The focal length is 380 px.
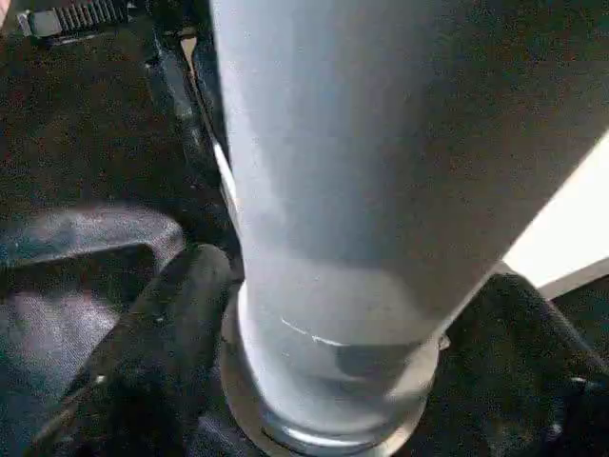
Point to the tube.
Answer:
[324, 190]

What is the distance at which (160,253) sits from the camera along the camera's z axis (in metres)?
0.198

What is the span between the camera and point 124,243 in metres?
0.200

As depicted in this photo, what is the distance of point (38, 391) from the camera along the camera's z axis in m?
0.157
